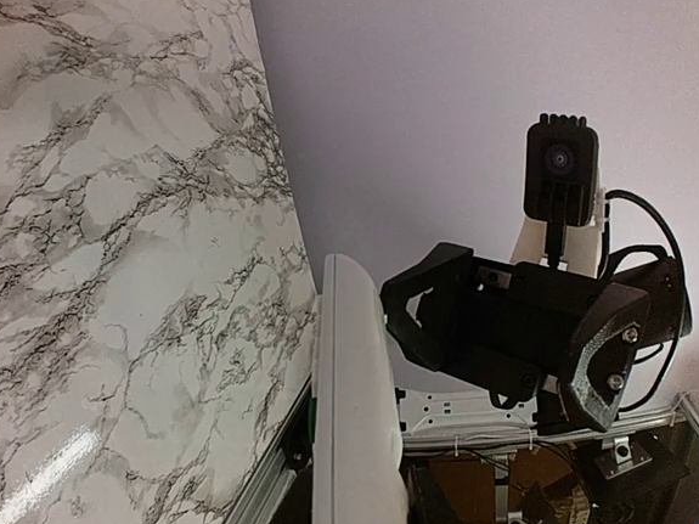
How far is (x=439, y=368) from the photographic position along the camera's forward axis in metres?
0.201

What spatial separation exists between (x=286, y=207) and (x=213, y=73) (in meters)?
0.247

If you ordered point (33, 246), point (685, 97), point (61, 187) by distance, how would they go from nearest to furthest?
point (33, 246), point (61, 187), point (685, 97)

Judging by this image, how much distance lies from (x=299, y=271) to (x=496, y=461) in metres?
0.569

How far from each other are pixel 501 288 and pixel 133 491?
0.316 metres

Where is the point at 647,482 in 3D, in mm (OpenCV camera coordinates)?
(599, 441, 591)

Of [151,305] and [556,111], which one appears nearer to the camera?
[151,305]

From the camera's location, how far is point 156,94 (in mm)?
369

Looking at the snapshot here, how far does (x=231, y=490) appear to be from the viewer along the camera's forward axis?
38.9 cm

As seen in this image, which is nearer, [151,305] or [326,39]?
[151,305]

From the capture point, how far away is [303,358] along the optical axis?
626 mm

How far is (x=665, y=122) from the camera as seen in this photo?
53.0 centimetres

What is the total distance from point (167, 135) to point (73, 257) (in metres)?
0.177

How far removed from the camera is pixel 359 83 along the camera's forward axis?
0.646m

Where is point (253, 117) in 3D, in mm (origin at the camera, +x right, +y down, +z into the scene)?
(-143, -215, 576)

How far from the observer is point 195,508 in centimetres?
32.9

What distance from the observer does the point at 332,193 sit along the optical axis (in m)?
0.712

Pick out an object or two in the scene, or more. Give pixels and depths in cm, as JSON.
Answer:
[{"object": "remote", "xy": [354, 423], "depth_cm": 8.1}]
